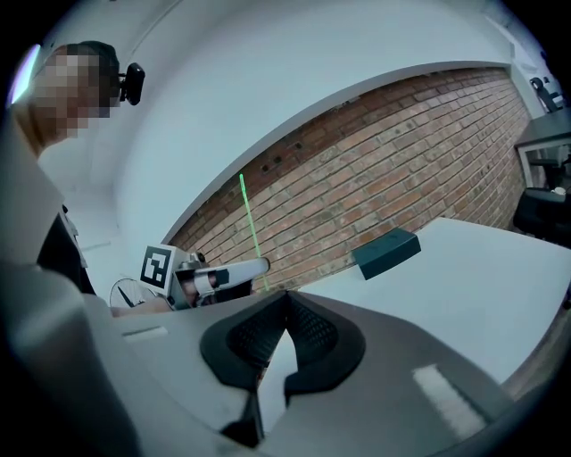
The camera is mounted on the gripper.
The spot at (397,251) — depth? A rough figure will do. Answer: 0.40 metres
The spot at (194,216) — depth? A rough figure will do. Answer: 0.82 metres
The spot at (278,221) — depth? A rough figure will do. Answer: 0.66 metres
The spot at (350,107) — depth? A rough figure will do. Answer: 0.48 metres
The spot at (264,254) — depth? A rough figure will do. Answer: 0.71 metres
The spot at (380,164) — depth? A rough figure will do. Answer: 0.50 metres
